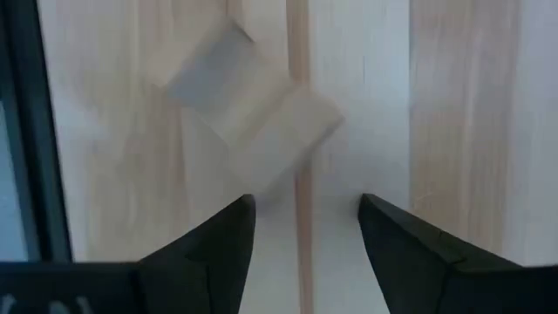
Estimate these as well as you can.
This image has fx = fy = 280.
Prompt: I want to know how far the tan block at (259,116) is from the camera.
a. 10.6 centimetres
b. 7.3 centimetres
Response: a

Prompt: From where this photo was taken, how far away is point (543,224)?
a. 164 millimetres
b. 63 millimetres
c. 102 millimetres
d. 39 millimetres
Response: c

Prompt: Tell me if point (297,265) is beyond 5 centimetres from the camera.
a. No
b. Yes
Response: b

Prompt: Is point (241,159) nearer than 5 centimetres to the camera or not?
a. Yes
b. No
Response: b

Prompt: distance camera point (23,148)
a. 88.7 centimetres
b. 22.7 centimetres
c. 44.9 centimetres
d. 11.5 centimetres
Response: d

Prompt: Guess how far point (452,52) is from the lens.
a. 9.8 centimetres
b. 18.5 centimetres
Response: a

